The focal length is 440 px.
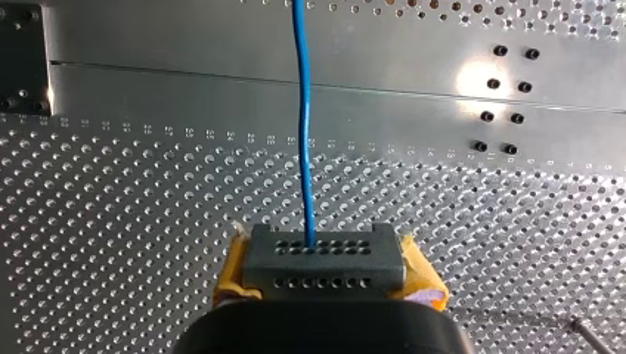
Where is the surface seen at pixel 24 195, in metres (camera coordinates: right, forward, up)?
(-0.296, 0.454, -0.006)

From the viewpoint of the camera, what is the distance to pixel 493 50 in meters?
0.414

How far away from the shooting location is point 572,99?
0.428 meters

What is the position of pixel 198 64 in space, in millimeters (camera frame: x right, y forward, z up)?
(-109, 416, 117)

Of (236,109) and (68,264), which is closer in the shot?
(236,109)

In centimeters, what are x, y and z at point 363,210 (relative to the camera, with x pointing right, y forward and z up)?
(5.1, 46.4, -2.2)

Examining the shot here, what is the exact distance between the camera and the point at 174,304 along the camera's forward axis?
19.45 inches

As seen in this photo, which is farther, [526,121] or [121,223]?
[121,223]

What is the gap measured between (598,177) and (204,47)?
16.12 inches

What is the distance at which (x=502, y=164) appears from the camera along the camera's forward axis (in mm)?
447

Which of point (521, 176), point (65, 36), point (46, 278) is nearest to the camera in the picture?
point (65, 36)

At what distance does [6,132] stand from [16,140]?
0.012 m

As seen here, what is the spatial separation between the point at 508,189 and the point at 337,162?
0.583ft

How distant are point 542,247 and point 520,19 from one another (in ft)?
0.767

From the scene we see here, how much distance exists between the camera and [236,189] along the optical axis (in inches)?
17.95

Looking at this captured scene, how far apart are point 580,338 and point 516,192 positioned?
0.664ft

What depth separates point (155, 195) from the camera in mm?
455

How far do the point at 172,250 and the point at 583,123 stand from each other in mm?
436

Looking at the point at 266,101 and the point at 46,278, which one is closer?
the point at 266,101

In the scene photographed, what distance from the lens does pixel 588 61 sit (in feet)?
1.367

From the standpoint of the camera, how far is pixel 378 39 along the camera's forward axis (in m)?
0.410

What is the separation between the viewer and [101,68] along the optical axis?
0.417 metres

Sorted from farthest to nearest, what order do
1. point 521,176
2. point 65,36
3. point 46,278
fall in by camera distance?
1. point 46,278
2. point 521,176
3. point 65,36
